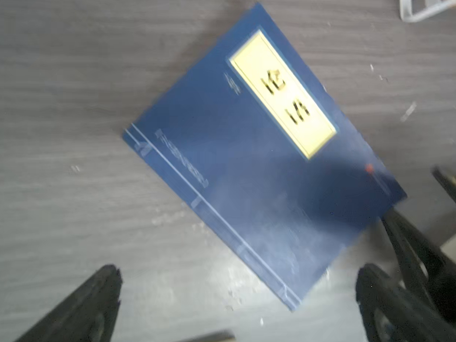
### Advance the TCP 5 cm along its approach direction: would it remain short of the book near (257, 157)? (yes/no)
Yes

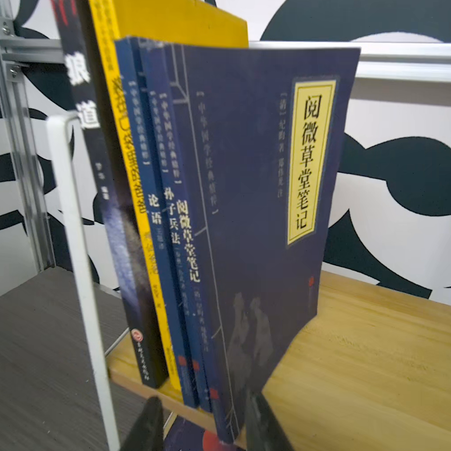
### Advance the TCP 20 cm along its approach direction: would it remain short of the end navy book near (260, 218)? (yes/no)
No

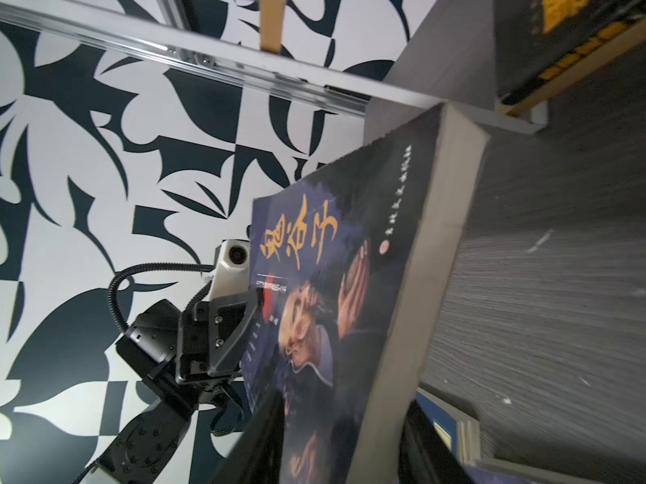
### Advance the TCP 2.6 cm along its approach direction: would it remain short of the book near (346, 293)? (yes/no)
No

